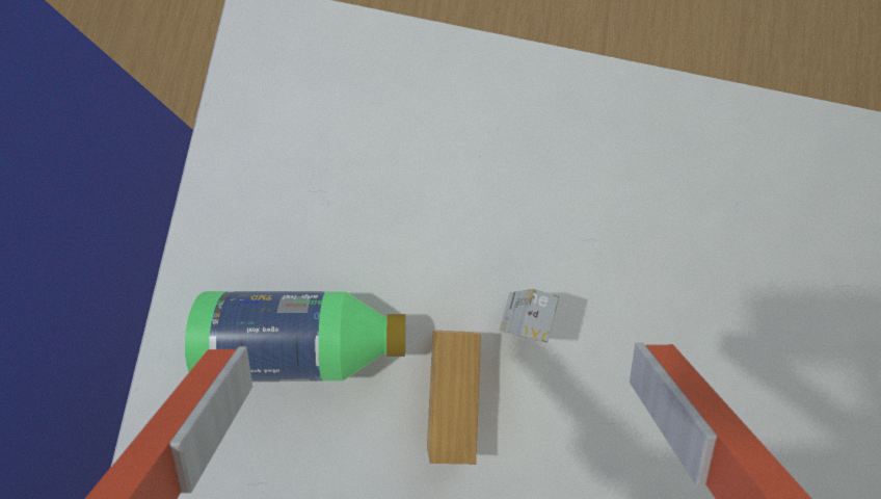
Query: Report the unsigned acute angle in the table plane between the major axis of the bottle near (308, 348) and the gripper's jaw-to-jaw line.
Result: 0 degrees
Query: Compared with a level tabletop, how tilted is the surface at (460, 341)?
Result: 0 degrees
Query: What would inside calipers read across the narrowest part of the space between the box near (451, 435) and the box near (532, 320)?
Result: 0.8 inches
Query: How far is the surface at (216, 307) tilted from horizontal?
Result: 40 degrees
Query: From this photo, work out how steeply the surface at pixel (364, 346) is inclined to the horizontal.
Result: 38 degrees
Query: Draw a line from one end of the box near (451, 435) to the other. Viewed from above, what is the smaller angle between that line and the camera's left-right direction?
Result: 87 degrees
